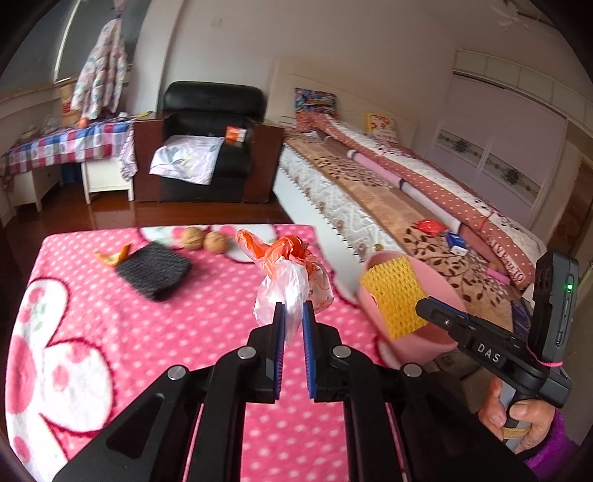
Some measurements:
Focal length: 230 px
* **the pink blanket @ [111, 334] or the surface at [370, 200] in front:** The pink blanket @ [111, 334]
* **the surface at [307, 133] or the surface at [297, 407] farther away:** The surface at [307, 133]
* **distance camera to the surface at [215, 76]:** 54.6 inches
